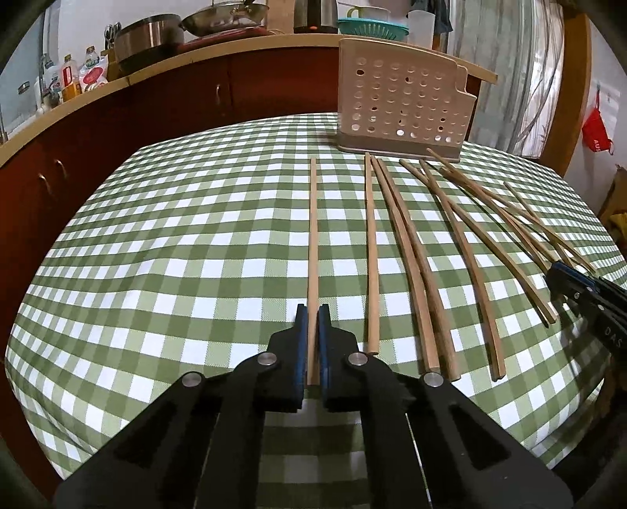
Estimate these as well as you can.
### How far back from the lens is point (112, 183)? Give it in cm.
About 26.5 centimeters from the camera.

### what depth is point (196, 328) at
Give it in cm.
The depth is 12.3 centimeters.

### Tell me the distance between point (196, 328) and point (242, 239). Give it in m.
About 0.074 meters apart.

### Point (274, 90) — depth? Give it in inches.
21.4 inches or so.

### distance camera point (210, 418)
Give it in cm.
Maybe 5.4 centimeters.

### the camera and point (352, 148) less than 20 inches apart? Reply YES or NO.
YES.

